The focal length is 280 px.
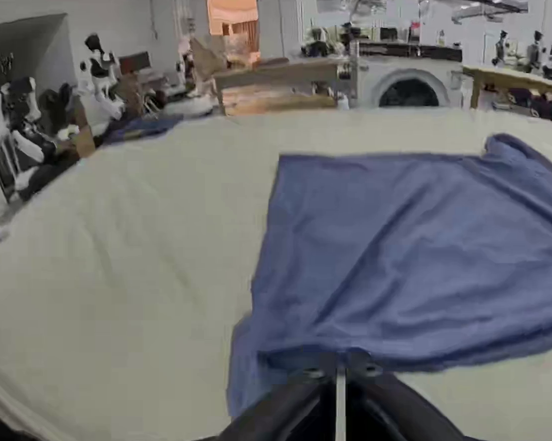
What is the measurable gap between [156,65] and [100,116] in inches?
105.53

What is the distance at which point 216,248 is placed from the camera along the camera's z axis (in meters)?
0.38

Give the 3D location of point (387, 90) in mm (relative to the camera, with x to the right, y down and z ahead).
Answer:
(567, -706, 1339)

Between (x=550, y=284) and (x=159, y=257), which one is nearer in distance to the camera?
(x=550, y=284)

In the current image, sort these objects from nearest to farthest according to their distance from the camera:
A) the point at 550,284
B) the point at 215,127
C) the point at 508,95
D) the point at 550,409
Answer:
the point at 550,409, the point at 550,284, the point at 215,127, the point at 508,95

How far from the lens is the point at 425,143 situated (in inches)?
24.20

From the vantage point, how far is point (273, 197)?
1.508 feet

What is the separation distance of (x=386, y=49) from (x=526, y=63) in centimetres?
486.3

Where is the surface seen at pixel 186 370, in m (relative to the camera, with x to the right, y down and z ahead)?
(-0.088, 0.136, 0.235)

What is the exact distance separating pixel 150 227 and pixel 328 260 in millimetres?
299

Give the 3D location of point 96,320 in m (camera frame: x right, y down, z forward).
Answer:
(-0.226, 0.117, 0.296)

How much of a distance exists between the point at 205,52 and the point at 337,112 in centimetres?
96.6

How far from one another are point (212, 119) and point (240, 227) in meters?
0.81

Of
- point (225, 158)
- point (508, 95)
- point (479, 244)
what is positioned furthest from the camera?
point (508, 95)

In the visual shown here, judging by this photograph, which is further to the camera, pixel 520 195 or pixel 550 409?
pixel 520 195

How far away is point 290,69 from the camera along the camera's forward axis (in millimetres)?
1430

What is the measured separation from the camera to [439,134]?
666 mm

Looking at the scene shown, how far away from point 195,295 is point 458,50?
5.354 ft

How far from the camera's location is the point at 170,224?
44.0 cm

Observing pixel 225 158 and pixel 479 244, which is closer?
pixel 479 244

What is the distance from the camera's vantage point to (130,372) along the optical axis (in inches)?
9.31

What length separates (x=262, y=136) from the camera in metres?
0.78

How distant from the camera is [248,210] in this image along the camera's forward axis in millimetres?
441
